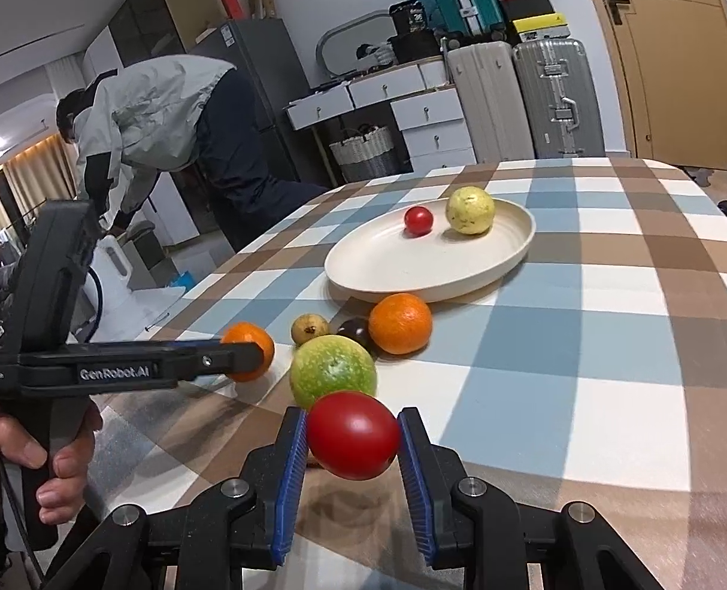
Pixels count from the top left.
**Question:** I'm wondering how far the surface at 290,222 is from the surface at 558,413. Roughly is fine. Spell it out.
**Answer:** sixty-one centimetres

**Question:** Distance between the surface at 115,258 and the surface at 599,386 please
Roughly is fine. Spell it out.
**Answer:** one hundred thirty-one centimetres

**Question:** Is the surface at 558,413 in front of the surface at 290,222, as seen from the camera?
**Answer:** yes

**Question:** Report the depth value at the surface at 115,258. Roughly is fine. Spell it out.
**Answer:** one hundred four centimetres

